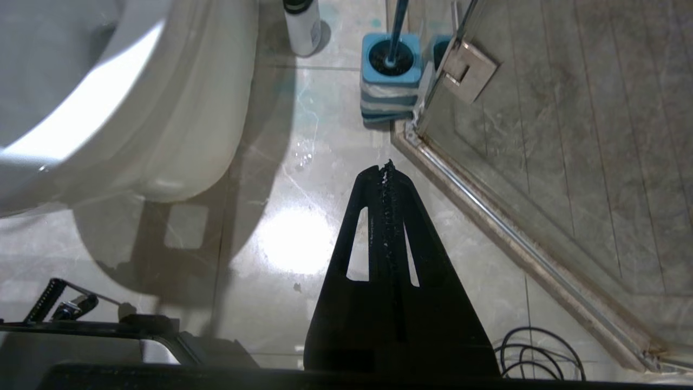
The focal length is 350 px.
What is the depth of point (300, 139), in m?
0.72
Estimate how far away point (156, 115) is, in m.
0.37
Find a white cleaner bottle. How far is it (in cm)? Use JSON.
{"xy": [302, 27], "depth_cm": 69.8}
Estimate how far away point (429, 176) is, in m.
0.69
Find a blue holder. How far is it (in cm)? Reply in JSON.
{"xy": [390, 59], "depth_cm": 60.0}
